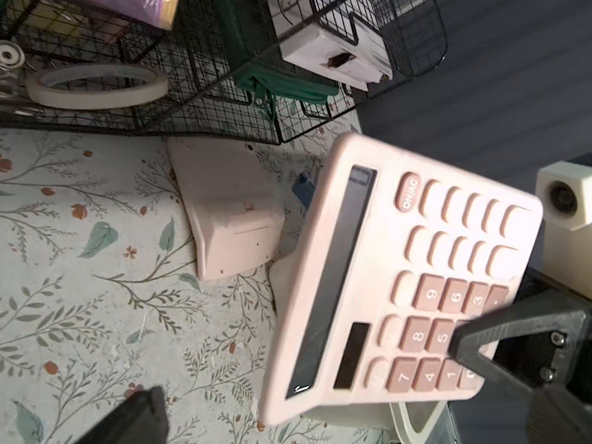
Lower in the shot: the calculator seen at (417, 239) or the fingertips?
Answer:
The fingertips are lower in the shot.
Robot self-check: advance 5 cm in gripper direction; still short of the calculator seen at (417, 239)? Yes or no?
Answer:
yes
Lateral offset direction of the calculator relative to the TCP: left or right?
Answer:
Going by the photo, right.
